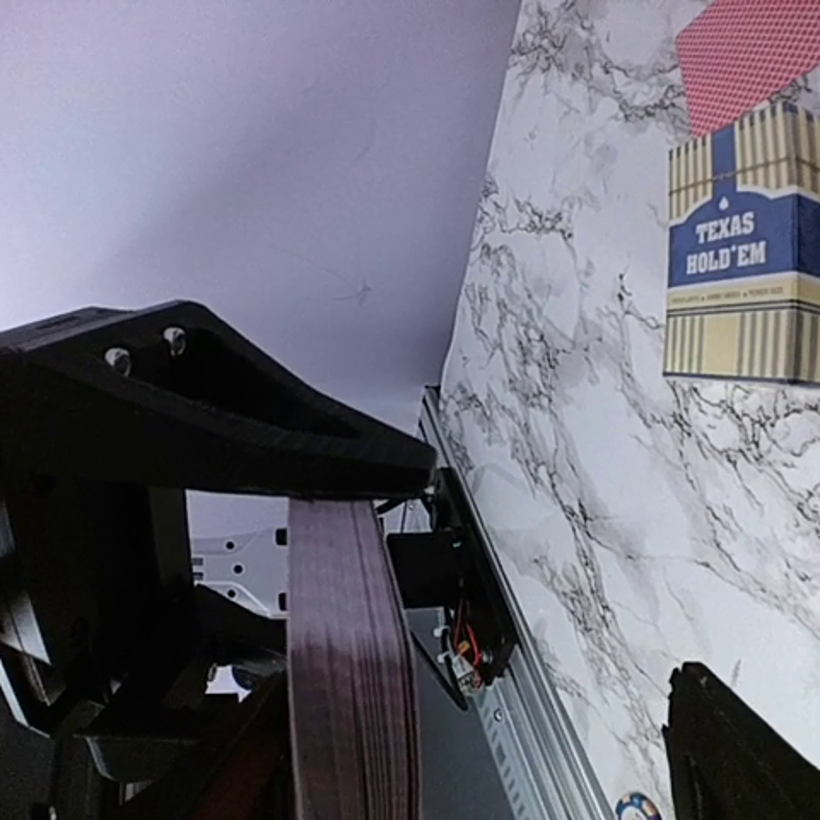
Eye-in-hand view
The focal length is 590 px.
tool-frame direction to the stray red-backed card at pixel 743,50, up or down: up
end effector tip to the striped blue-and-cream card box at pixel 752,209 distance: 6.3 inches
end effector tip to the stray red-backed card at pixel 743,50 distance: 9.3 inches
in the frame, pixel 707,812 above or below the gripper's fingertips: below
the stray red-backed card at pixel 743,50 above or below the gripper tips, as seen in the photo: above
